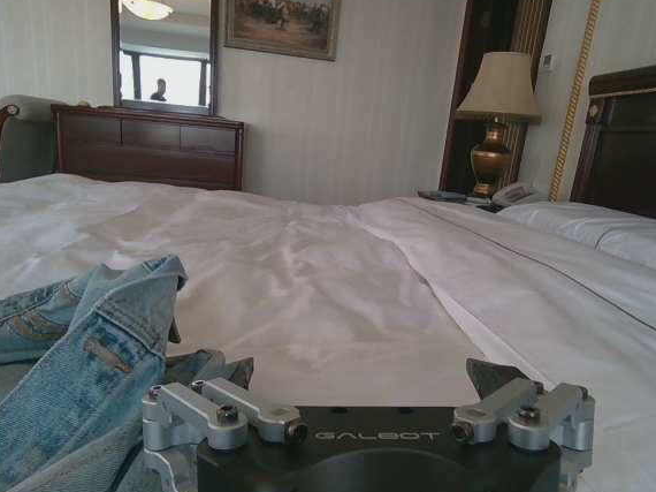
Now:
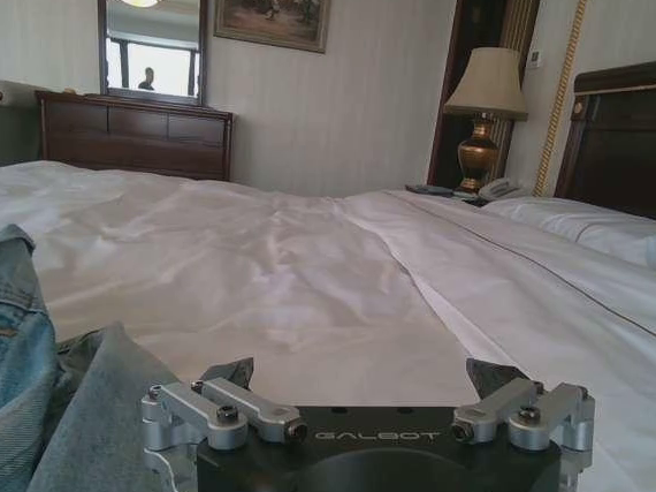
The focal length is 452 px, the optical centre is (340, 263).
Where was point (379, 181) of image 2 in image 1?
[390, 187]
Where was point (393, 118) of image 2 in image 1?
[403, 124]
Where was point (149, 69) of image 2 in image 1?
[160, 80]
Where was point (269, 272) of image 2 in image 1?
[287, 284]
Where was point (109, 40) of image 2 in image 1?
[122, 53]
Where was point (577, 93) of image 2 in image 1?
[592, 96]
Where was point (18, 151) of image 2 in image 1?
[35, 164]
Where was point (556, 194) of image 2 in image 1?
[572, 198]
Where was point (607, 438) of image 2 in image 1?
[651, 462]
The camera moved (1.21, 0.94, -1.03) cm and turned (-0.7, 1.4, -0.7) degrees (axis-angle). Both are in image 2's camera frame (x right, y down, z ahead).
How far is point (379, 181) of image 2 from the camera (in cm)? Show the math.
In image 1: (390, 187)
Lens distortion: small
Without the rotation = (390, 187) rotated by (0.7, -1.4, 0.7) degrees = (380, 182)
Shift in x = 380 - 379 = 1 px, too small to triangulate
Depth by eye: about 368.7 cm
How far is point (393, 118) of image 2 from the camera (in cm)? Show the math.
In image 1: (403, 124)
Lens distortion: small
Without the rotation = (403, 124) rotated by (0.7, -1.4, 0.7) degrees = (394, 119)
Shift in x = 394 - 393 = 1 px, too small to triangulate
Depth by eye: about 355.5 cm
